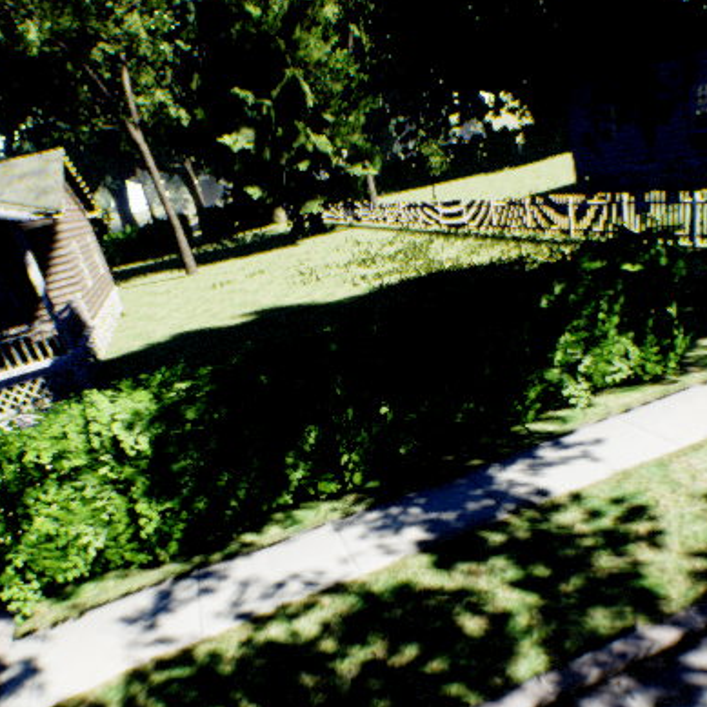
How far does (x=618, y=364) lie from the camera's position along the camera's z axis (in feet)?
26.4

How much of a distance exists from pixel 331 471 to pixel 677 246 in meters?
5.46

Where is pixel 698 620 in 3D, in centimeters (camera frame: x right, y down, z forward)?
(270, 209, 426)

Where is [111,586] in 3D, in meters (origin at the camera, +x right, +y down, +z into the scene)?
(-2.93, 2.83, 6.73)

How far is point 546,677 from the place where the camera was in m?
4.08

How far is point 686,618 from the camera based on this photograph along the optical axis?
430 cm

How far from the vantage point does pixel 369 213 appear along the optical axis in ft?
129

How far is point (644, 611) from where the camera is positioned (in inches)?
176

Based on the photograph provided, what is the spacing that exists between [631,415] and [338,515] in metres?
4.08

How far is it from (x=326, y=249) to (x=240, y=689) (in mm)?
29192

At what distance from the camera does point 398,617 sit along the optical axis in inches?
198

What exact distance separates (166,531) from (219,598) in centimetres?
120

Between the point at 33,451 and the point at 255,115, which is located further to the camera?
the point at 255,115

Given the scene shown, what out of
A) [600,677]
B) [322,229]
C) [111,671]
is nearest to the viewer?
[600,677]

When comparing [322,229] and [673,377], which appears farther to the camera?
[322,229]

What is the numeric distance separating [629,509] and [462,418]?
2447mm

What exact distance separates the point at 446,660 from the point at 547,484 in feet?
9.00

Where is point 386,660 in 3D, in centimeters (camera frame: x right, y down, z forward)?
(28, 259, 457)

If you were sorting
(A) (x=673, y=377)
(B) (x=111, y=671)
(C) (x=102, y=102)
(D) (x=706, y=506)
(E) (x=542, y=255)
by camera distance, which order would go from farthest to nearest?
(C) (x=102, y=102), (E) (x=542, y=255), (A) (x=673, y=377), (D) (x=706, y=506), (B) (x=111, y=671)

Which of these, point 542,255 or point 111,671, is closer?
point 111,671

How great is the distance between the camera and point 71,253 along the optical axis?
20.7 metres

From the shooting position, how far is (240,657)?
16.4 feet

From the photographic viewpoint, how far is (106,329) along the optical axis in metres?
22.5
